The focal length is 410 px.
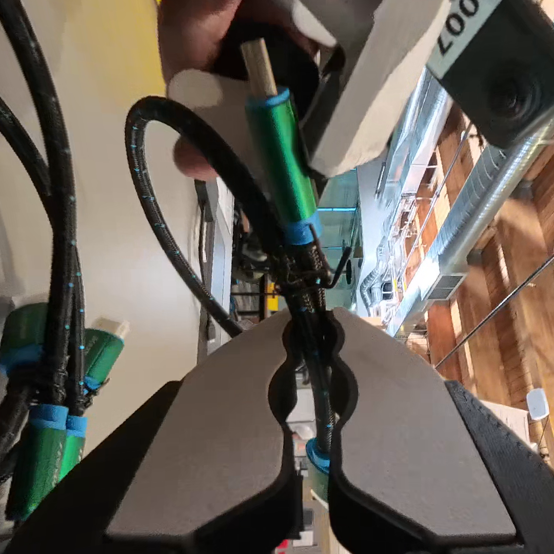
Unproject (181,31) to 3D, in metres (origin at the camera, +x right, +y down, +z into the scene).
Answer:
(-0.029, -0.075, 0.150)

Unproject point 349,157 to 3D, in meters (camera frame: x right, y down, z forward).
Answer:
(0.017, -0.026, 0.097)

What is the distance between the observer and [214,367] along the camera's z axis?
10.0 cm

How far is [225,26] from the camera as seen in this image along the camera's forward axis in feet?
0.51

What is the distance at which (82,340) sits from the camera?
0.13m

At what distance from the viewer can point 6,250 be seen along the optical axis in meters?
0.17

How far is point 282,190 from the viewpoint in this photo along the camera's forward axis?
101 millimetres

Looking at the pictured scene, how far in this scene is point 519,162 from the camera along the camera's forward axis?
315.8 cm

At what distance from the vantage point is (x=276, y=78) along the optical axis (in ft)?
0.52

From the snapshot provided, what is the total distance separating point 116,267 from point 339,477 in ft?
0.76

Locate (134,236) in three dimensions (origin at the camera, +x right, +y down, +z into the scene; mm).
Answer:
(-95, -23, 302)

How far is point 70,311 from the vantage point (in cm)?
12.4

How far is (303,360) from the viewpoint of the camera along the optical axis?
0.12 m
